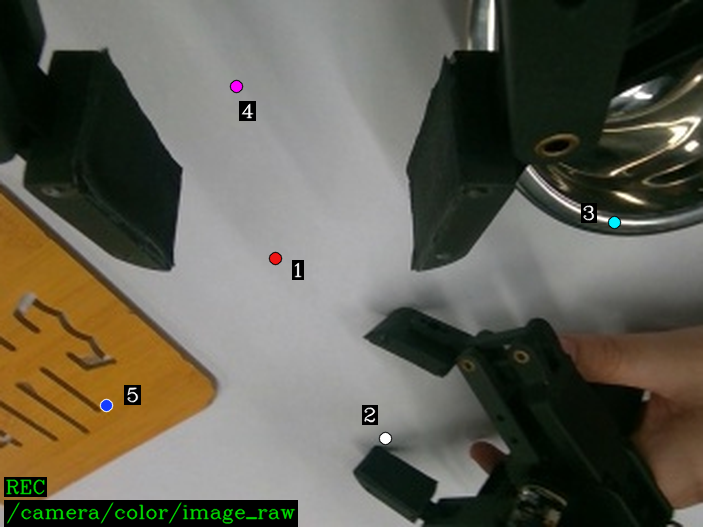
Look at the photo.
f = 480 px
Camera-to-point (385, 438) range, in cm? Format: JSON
{"value_cm": 26.5}
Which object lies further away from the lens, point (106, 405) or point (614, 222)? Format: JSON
{"value": "point (106, 405)"}
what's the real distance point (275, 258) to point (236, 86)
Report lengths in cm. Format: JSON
{"value_cm": 6.9}
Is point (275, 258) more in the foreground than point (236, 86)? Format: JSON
{"value": false}
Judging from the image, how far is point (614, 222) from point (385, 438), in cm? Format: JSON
{"value_cm": 16.4}
